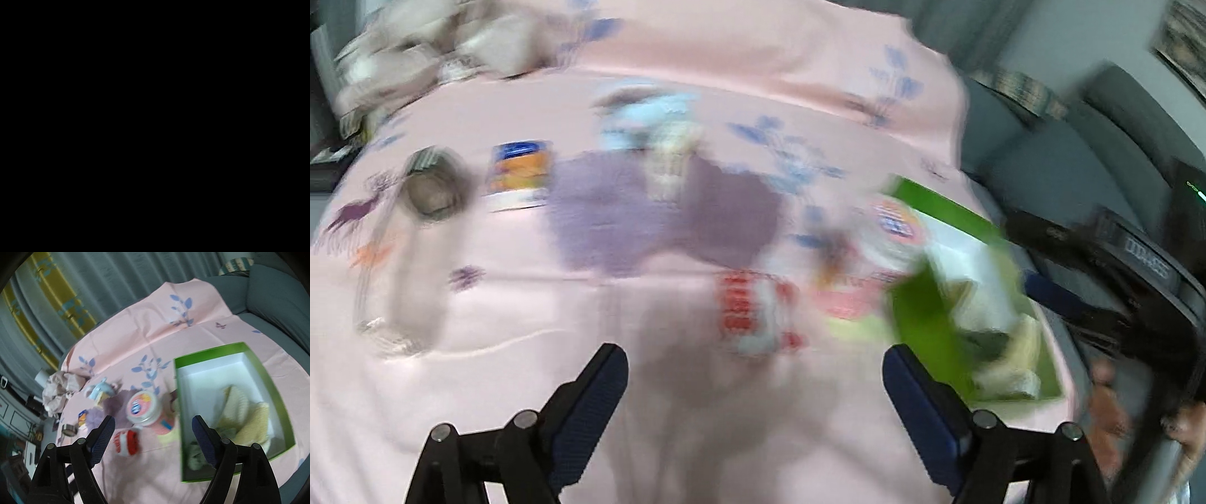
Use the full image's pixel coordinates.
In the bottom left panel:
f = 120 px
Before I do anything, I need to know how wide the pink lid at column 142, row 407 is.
63 mm
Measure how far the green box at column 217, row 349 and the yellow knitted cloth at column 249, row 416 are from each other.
181 mm
